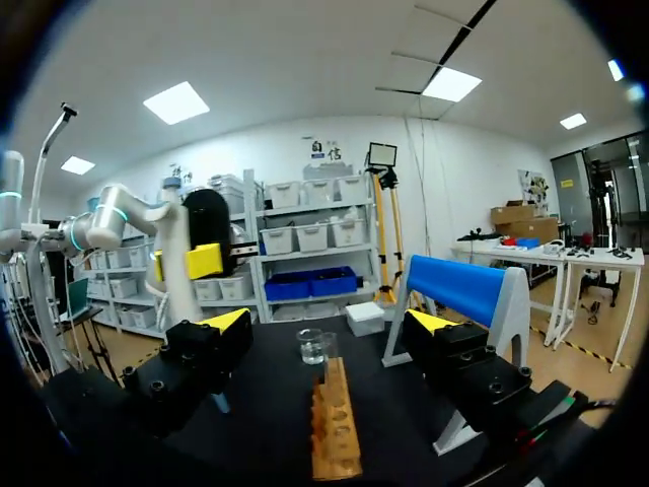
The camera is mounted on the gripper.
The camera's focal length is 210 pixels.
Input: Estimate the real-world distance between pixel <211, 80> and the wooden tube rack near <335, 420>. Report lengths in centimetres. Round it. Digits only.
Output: 236
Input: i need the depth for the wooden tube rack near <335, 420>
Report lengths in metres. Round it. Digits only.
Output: 0.21
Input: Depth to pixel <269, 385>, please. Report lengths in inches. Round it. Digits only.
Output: 16
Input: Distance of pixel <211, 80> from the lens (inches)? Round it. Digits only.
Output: 54
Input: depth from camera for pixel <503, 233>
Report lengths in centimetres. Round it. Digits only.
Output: 248
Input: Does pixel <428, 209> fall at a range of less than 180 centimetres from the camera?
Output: no
